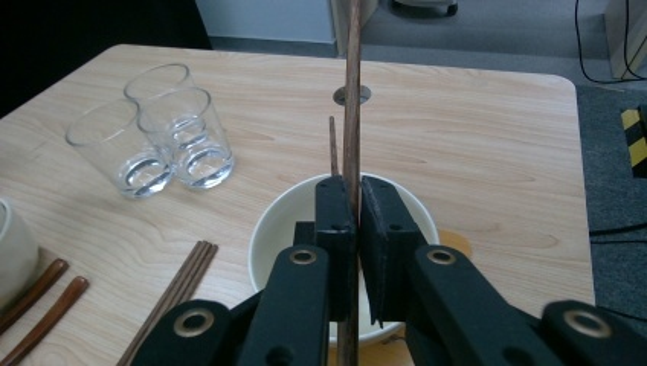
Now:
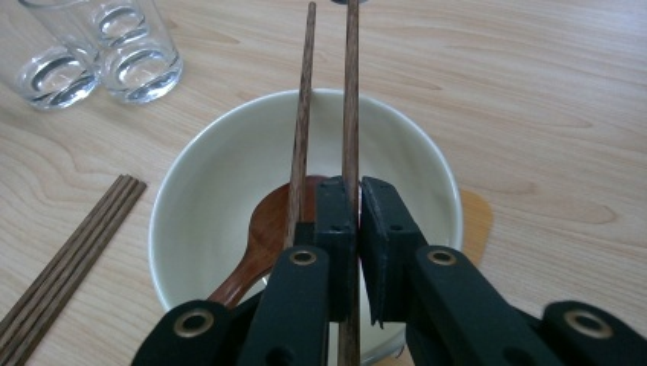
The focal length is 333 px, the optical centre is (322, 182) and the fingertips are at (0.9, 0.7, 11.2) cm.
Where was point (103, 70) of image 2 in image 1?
[177, 166]
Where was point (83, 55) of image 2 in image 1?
[165, 154]
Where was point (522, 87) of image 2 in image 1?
[483, 156]
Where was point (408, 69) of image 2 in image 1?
[399, 149]
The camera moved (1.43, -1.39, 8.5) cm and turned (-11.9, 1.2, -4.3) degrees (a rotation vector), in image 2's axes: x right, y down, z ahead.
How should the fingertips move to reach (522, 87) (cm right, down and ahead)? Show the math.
Same point in image 1: (483, 156)
Lens distortion: small
Without the rotation = (483, 156) rotated by (11.9, -1.2, 4.3) degrees = (484, 97)
Parallax in x = 484 - 522 = -38 px
Pixels from centre = 484 - 322 = 162 px
Depth = (focal length × move right - pixels from centre × move ahead) / parallax = (333 × 1.43 - 162 × 8.5) / (-38) = (476.19 - 1377) / (-38) = -900.81 / (-38) = 23.7 cm
Right of the camera ≈ 14.4 cm
Down from the camera ≈ -6.9 cm
Offset = (right, down, depth) - fingertips = (14.4, -6.9, 23.7) - (0.9, 0.7, 11.2) = (13.5, -7.6, 12.5) cm
If I closed now, would that point be between the fingertips? no
